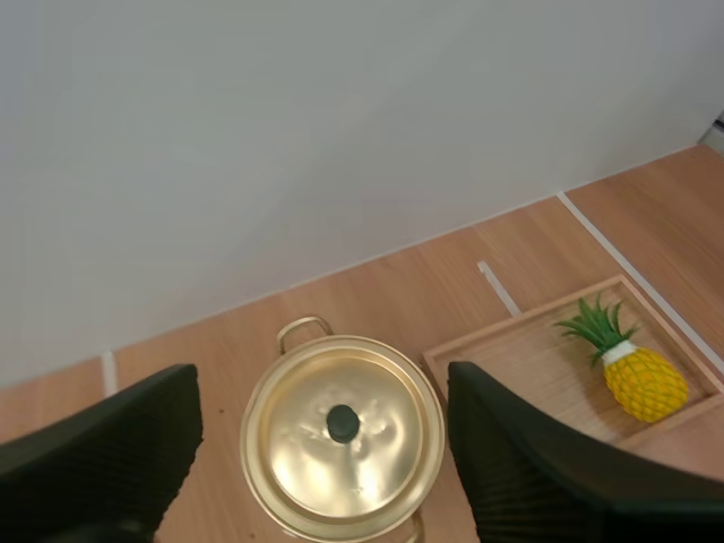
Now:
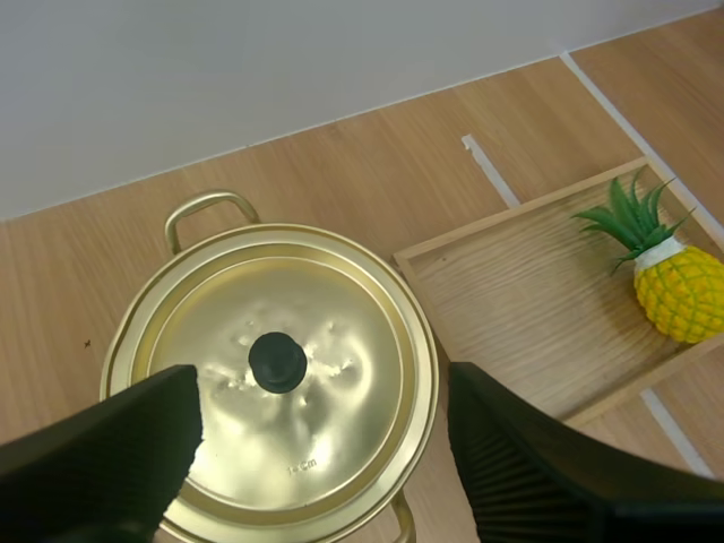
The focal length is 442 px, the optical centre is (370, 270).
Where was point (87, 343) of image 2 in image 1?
[221, 410]
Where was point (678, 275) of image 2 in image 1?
[629, 369]
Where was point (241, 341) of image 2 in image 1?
[321, 410]
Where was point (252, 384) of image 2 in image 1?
[327, 437]
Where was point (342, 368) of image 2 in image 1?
[382, 429]
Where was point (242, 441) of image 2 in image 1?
[321, 473]
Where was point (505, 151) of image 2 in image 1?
[510, 272]
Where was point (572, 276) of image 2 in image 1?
[560, 369]
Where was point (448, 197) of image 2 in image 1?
[466, 309]
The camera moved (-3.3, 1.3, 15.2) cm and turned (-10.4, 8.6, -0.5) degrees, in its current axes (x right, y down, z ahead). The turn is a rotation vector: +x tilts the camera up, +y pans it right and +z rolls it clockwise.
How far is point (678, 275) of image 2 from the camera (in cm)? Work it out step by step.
In image 1: (629, 369)
Lens distortion: small
With the camera's turn undone = (629, 369) rotated by (10.4, -8.6, 0.5) degrees = (541, 285)
Disparity in x = 541 − 678 = -137 px
Pixels from centre = 541 − 370 = 171 px
Depth = (focal length × move right − pixels from centre × move ahead) / disparity = (442 × (-3.3) − 171 × 15.2) / (-137) = (-1458.6 − 2599.2) / (-137) = -4057.8 / (-137) = 29.6 cm
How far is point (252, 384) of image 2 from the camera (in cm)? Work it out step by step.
In image 1: (327, 437)
Lens distortion: small
With the camera's turn undone = (327, 437) rotated by (10.4, -8.6, 0.5) degrees = (261, 353)
Disparity in y = 353 − 384 = -31 px
Pixels from centre = 353 − 270 = 83 px
Depth = (focal length × move down − pixels from centre × move ahead) / disparity = (442 × 1.3 − 83 × 15.2) / (-31) = (574.6 − 1261.6) / (-31) = -687 / (-31) = 22.2 cm
